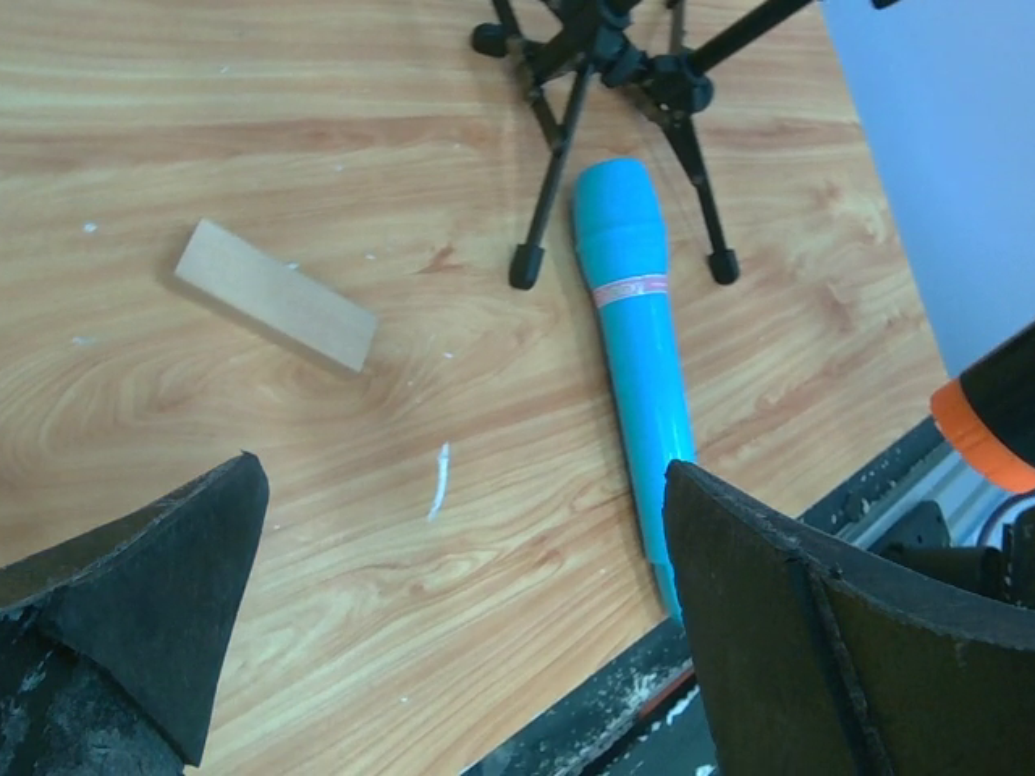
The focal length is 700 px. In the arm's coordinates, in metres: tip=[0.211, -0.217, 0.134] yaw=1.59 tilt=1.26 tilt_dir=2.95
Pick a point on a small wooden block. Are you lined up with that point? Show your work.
Small wooden block: pixel (228, 267)
Spot straight below the gripper: (265, 530)
Offset right in the image: about -0.027 m
Offset up in the image: about 0.090 m
Image right, in the arm's axes = (cos(yaw), sin(yaw)) = (cos(1.59), sin(1.59)) = (-0.019, 1.000)
Image up, in the arm's axes = (-sin(yaw), cos(yaw)) = (-1.000, -0.019)
Move = offset right * image right + offset up * image up = -0.027 * (-0.019, 1.000) + 0.090 * (-1.000, -0.019) = (-0.089, -0.029) m
Goal = tip + move = (0.211, -0.217) + (-0.089, -0.029) = (0.122, -0.246) m
Distance to move = sqrt((-0.089)^2 + (-0.029)^2) = 0.094 m
Lined up (within 0.02 m)? 0.094 >= 0.02, so no
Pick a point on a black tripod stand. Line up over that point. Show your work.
Black tripod stand: pixel (589, 49)
Spot straight below the gripper: (265, 530)
Offset right in the image: about 0.105 m
Offset up in the image: about 0.217 m
Image right, in the arm's axes = (cos(yaw), sin(yaw)) = (cos(1.59), sin(1.59)) = (-0.019, 1.000)
Image up, in the arm's axes = (-sin(yaw), cos(yaw)) = (-1.000, -0.019)
Move = offset right * image right + offset up * image up = 0.105 * (-0.019, 1.000) + 0.217 * (-1.000, -0.019) = (-0.219, 0.101) m
Goal = tip + move = (0.211, -0.217) + (-0.219, 0.101) = (-0.008, -0.116) m
Distance to move = sqrt((-0.219)^2 + 0.101^2) = 0.241 m
Lined up already (within 0.02 m)? 0.241 >= 0.02, so no
